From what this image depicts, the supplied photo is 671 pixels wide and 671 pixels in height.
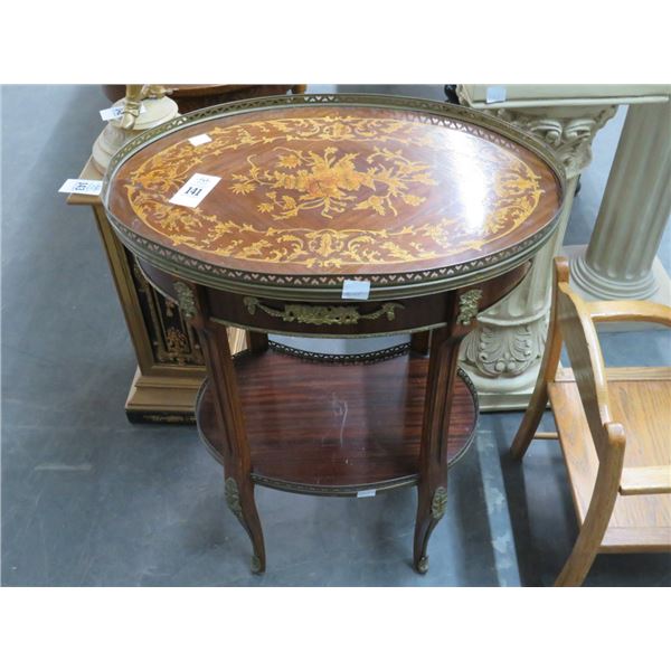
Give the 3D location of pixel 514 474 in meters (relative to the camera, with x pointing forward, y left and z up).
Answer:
(1.92, -0.54, -0.42)

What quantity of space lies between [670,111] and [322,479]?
4.90 ft

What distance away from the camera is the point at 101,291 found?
2623 millimetres

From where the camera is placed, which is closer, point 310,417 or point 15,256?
point 310,417

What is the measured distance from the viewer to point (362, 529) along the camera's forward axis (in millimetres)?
1798

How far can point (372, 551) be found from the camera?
175cm

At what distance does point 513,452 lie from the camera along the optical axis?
193 cm

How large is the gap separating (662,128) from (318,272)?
146 centimetres

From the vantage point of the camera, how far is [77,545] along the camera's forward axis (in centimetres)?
177

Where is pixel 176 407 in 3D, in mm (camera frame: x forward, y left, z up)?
(2041, 511, -231)

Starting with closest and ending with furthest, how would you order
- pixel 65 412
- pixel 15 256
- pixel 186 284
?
pixel 186 284, pixel 65 412, pixel 15 256

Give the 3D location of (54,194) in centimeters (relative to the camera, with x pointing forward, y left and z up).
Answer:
(315, 139, 70)

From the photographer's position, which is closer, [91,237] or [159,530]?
[159,530]

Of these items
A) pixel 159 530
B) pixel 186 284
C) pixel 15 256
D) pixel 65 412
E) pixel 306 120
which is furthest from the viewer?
pixel 15 256

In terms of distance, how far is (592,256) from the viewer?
2.35m

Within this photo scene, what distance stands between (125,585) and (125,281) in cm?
83

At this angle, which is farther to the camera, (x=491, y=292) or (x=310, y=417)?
(x=310, y=417)

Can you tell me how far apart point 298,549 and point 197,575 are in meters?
0.28

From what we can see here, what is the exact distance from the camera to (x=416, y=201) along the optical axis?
1.22 m

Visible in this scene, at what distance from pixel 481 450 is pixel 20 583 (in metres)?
1.36

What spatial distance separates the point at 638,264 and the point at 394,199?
1415mm

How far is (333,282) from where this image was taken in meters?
1.01

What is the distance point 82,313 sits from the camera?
8.27 feet
